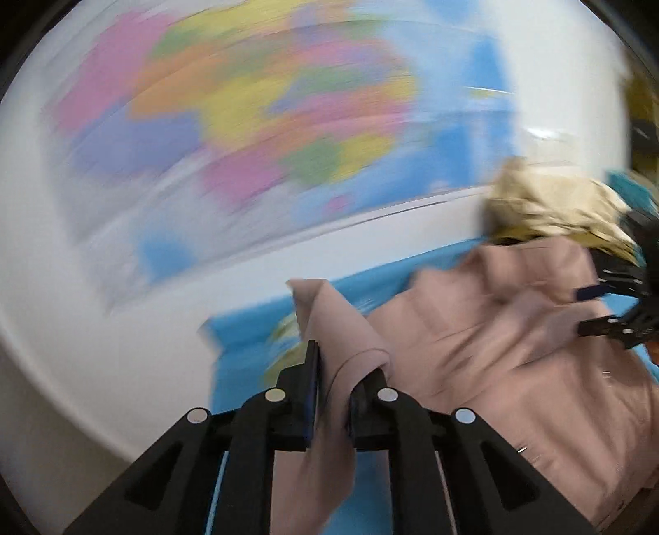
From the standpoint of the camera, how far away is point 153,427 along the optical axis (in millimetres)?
565

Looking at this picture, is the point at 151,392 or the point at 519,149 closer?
the point at 519,149

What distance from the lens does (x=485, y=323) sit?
31.5 cm

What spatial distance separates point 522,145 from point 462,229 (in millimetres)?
249

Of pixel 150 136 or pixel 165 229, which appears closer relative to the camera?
pixel 150 136

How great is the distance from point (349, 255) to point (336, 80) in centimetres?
29.7

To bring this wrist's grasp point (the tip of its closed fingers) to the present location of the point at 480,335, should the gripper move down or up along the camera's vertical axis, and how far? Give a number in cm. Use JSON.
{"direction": "down", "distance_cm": 4.4}

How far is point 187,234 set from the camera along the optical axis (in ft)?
1.211

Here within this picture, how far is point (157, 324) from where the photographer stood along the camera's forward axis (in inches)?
17.50

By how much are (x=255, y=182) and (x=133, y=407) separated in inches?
30.92

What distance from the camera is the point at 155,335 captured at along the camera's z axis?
1.498 feet

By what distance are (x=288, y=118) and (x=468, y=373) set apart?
0.420m

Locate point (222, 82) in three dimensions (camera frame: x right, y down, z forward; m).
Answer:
(-0.156, -0.284, 0.261)

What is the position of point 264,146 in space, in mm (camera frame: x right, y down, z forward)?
(-96, -192, 326)

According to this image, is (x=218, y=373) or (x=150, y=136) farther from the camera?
(x=218, y=373)

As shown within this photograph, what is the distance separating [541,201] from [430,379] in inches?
15.03

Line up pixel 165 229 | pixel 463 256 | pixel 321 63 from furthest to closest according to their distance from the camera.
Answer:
pixel 463 256 → pixel 165 229 → pixel 321 63

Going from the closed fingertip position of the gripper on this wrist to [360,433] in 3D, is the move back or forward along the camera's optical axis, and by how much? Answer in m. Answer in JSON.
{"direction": "back", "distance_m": 0.066}

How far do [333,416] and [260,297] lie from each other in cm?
39.3

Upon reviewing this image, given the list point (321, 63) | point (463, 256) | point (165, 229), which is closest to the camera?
point (321, 63)

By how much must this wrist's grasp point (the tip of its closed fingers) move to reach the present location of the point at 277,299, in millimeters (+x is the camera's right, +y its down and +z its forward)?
(-97, 5, 329)

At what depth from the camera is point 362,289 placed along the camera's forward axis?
18.31 inches

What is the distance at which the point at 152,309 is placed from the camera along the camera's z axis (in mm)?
424

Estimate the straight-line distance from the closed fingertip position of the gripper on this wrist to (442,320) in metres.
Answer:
0.259

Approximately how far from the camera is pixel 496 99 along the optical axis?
312mm

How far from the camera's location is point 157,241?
36.2 cm

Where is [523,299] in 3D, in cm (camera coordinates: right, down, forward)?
(30.2, 3.3, 31.1)
